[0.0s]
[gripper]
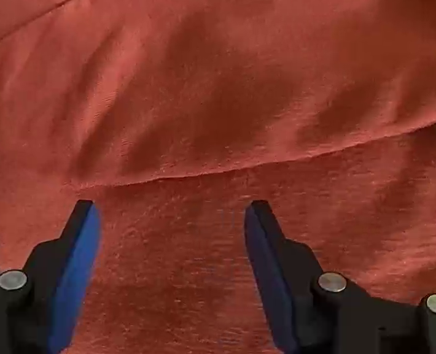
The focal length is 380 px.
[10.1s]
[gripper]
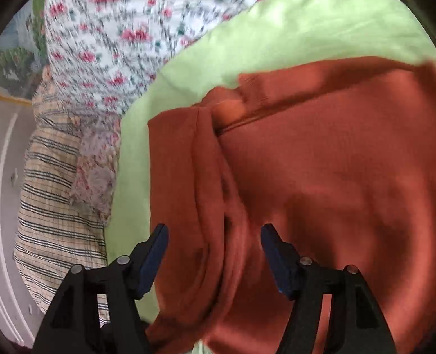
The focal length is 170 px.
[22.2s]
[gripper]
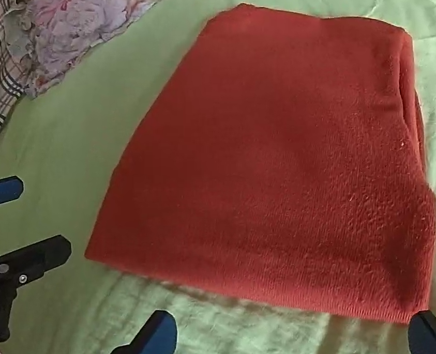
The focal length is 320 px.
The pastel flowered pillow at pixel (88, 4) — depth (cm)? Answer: 53
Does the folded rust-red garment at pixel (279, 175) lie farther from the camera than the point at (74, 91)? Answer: no
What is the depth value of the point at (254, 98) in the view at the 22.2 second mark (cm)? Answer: 24
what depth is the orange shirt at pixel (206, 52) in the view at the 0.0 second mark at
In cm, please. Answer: 18
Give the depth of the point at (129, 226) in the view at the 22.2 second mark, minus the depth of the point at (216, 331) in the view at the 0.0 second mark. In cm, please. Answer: 7
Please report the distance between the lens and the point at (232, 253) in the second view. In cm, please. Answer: 12
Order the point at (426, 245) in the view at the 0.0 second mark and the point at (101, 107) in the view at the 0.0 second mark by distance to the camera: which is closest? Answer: point at (426, 245) in the view at the 0.0 second mark
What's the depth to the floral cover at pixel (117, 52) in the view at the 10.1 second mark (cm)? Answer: 21
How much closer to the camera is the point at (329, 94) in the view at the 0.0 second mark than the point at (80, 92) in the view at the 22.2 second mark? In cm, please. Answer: 30
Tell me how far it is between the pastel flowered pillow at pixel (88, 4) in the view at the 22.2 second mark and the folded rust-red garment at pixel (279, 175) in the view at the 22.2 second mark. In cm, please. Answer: 57
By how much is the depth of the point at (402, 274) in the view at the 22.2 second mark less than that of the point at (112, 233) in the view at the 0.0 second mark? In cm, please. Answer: 6
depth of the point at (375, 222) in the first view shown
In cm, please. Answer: 14
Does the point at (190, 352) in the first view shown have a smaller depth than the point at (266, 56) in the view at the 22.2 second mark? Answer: yes
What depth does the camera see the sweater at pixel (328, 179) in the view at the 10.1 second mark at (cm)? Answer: 9
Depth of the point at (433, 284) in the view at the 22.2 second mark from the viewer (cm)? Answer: 14
